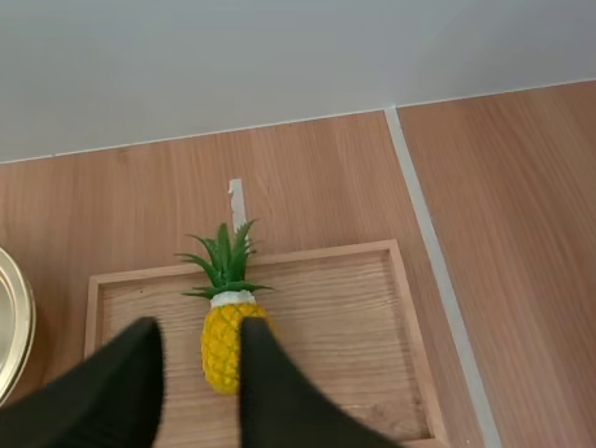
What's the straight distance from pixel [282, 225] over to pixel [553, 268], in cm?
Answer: 23.0 centimetres
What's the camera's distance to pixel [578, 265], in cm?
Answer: 43.4 centimetres
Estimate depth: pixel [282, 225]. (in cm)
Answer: 45.8 centimetres
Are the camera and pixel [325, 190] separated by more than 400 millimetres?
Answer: yes
